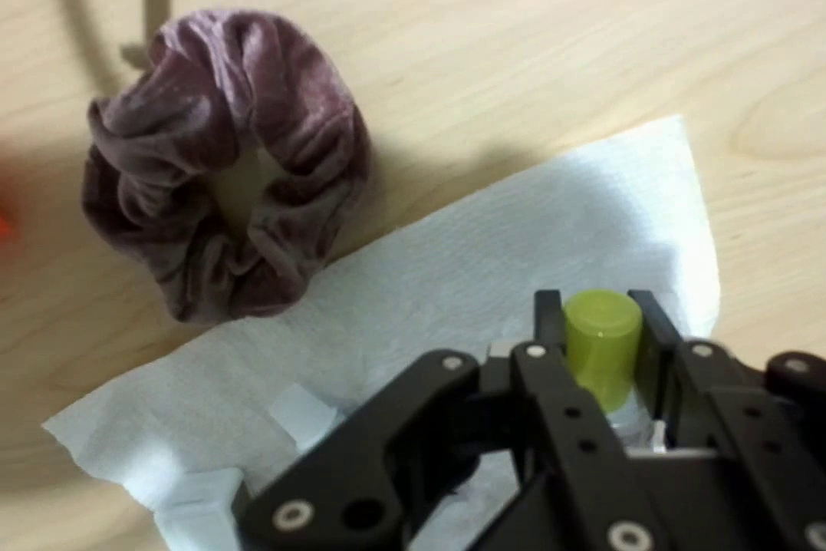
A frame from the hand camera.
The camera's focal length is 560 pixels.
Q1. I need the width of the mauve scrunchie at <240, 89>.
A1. 8.9 centimetres

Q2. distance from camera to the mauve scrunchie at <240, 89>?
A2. 16.6 centimetres

